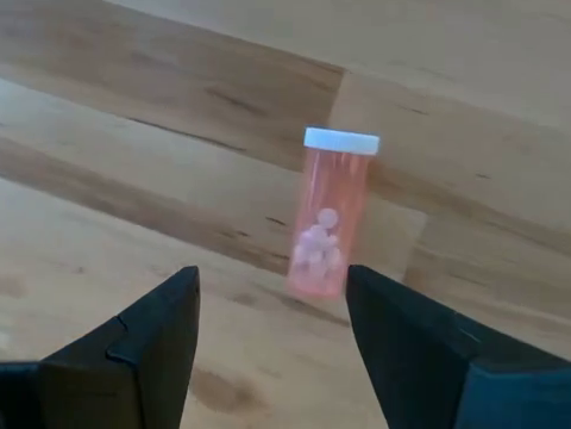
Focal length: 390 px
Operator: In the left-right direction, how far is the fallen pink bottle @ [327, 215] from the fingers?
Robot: Right 2.5cm.
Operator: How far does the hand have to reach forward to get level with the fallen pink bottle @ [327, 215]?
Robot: About 5.7cm.
